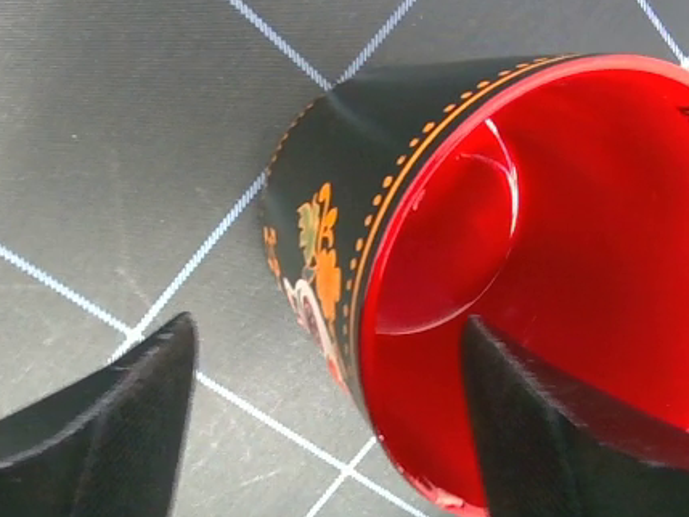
How far off is the mug at column 548, row 241 from whoever took this picture?
A: 0.144 meters
B: 0.218 meters
B
Where along the depth axis is pixel column 320, row 511, counting from the camera?
A: 0.065 meters
B: 0.260 meters
C: 0.130 meters
B
Judging from the image, how far is pixel column 222, row 516 from the mug at column 548, row 241?
A: 0.508 meters
B: 0.897 meters
C: 0.287 meters
D: 0.162 meters
D
the depth at pixel column 127, row 36?
A: 0.358 meters
B: 0.194 meters
B
How far would I have to move to get from pixel column 554, row 500 to pixel column 501, row 299 in a straight line?
A: 0.540 meters
B: 0.281 meters
C: 1.036 meters
D: 0.146 meters
D
